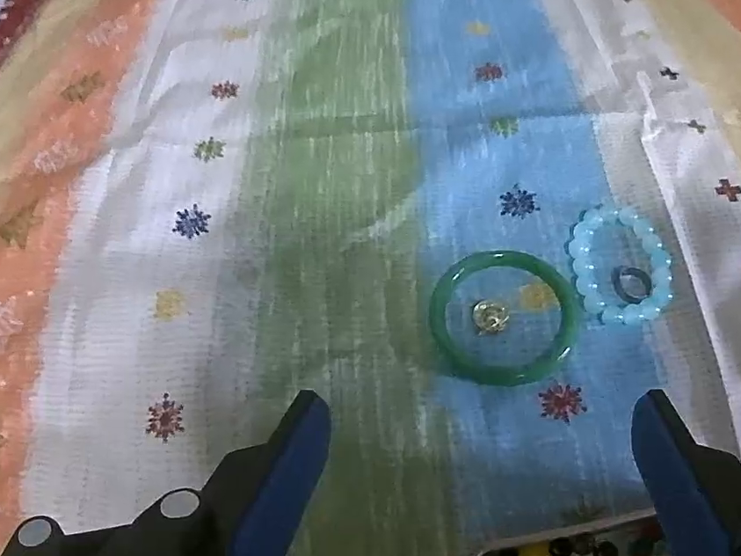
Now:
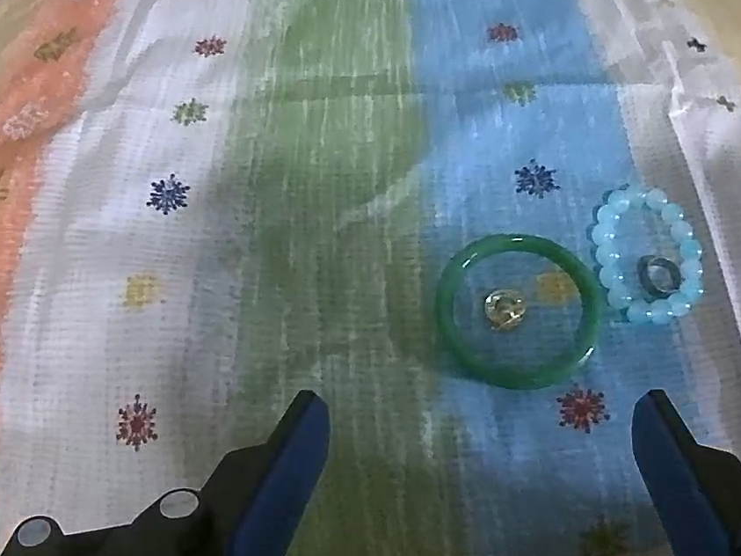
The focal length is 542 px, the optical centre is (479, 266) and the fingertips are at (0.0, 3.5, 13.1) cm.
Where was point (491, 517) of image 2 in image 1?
[480, 498]
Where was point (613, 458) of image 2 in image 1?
[590, 445]
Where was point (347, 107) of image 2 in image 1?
[350, 143]
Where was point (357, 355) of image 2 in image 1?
[361, 358]
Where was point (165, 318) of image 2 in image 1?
[191, 328]
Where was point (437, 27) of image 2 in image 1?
[429, 68]
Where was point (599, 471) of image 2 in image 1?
[577, 456]
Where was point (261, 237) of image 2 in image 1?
[275, 258]
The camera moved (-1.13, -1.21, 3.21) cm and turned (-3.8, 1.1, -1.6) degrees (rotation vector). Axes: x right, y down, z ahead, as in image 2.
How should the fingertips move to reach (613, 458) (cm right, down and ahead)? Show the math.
Match in image 1: (590, 445)
Lens distortion: large, but it has little effect on this depth
Without the rotation = (590, 445) rotated by (3.8, -1.1, 1.6) degrees = (573, 408)
Parallax in y = 408 − 458 = -50 px
Pixels from centre = 408 − 266 = 142 px
Depth = (focal length × move down − pixels from centre × move ahead) ÷ parallax = (542 × (-1.21) − 142 × 3.21) ÷ (-50) = (-655.82 − 455.82) ÷ (-50) = -1111.64 ÷ (-50) = 22.2 cm
Right of the camera ≈ 5.8 cm
Down from the camera ≈ 8.4 cm
From the fingertips = (right, down, depth) − fingertips = (5.8, 8.4, 22.2) − (0.0, 3.5, 13.1) = (5.8, 4.9, 9.1) cm
Between the fingers? no
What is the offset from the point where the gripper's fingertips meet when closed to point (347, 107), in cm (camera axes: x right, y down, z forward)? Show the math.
Match in image 1: (350, 143)
Lens distortion: small
Without the rotation = (350, 143) rotated by (3.8, -1.1, 1.6) degrees = (341, 100)
Parallax in y = 100 − 107 = -7 px, too small to triangulate
Estimated depth ≈ 27.9 cm
Right of the camera ≈ -7.2 cm
Down from the camera ≈ -8.6 cm
From the fingertips = (right, down, depth) − fingertips = (-7.2, -8.6, 27.9) − (0.0, 3.5, 13.1) = (-7.2, -12.1, 14.8) cm
Between the fingers? no
